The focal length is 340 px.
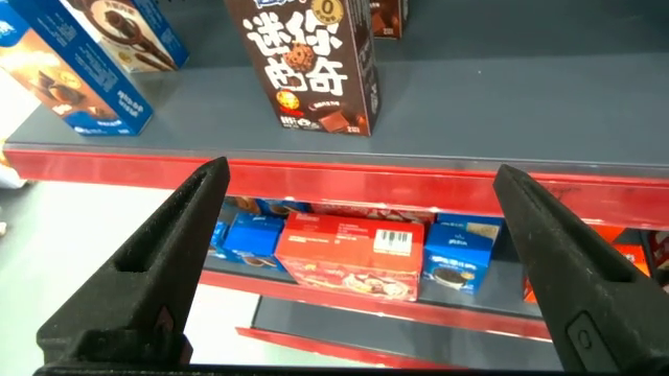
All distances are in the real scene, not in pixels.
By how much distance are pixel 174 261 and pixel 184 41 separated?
48.0 cm

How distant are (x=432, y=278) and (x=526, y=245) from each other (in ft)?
1.82

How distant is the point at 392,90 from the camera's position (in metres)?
0.33

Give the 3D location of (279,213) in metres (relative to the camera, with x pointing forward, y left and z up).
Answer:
(0.692, 0.111, -0.041)

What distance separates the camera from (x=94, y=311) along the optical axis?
0.226 feet

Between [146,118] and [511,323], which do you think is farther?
[511,323]

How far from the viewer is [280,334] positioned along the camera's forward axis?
1.08 m

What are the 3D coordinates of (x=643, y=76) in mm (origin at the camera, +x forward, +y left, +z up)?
(282, -259, 98)

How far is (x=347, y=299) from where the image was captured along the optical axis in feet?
2.21

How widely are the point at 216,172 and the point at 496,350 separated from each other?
3.376 feet

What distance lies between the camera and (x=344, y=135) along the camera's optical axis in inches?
12.27

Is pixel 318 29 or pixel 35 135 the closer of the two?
pixel 318 29

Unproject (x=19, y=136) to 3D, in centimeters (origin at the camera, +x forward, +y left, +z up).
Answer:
(41.9, 39.3, 7.1)

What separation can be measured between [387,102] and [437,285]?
432 millimetres

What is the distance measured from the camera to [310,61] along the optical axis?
0.26m

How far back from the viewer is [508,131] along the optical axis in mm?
279

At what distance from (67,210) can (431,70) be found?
2.03 meters

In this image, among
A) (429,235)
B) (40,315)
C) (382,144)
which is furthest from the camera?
(40,315)

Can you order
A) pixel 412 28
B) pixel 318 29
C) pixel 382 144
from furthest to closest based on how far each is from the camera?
pixel 412 28
pixel 382 144
pixel 318 29

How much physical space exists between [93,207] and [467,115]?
6.357ft

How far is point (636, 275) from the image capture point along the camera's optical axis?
7.8 cm

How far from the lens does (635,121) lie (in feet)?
0.85
